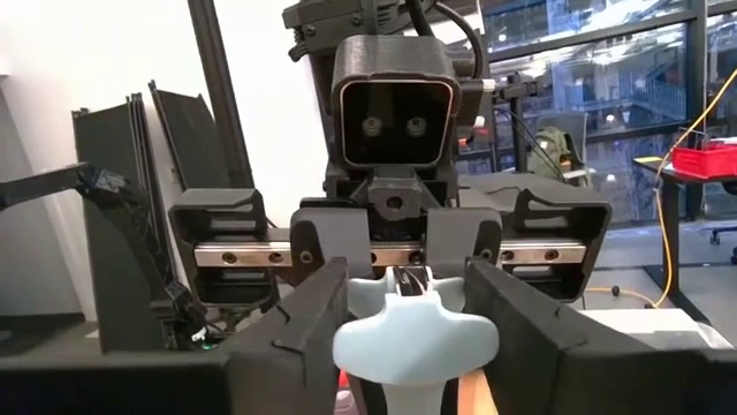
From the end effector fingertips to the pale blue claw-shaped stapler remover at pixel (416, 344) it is 0.032 m.
